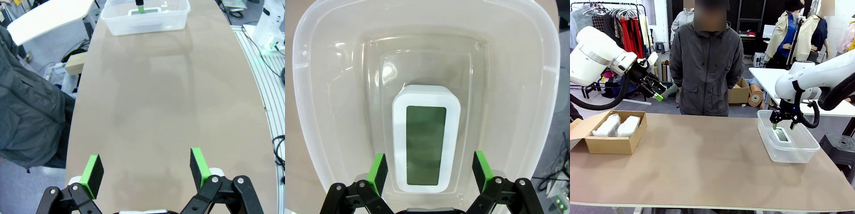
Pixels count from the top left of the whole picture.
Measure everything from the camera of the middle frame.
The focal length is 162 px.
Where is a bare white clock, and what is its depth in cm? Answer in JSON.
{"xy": [426, 138], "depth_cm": 17.2}
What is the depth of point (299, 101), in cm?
10.2
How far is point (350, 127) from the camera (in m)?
0.221
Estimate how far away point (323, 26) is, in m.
0.097
